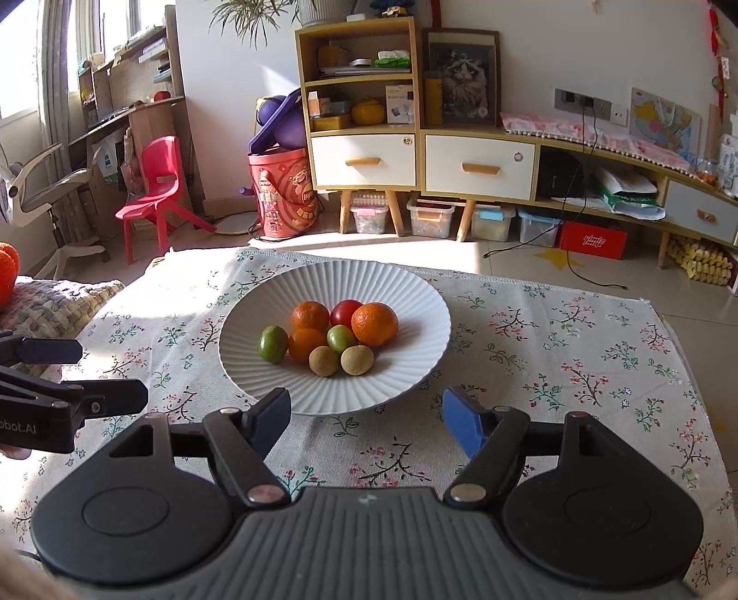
Looking at this photo, what's the depth of the surface at (240, 475)? Roughly is fine.
6 cm.
Distance from camera: which is greater, the surface at (269, 115) or the surface at (253, 315)?
The surface at (269, 115), it's more distant.
distance from camera to the surface at (290, 178)? Roughly is fine.
121 cm.
What depth does the camera see the surface at (510, 55) at? Roughly is fine.
Somewhere near 93 cm.
whats closer to the camera the surface at (186, 227) or the surface at (366, 431)
The surface at (366, 431) is closest.
Any idea how far the surface at (269, 115) is from the surface at (240, 475)? Roughly is fine.
About 134 cm apart.
Measure the straight-line distance from the surface at (366, 431) to the surface at (510, 55). Roughly is fine.
About 137 cm.
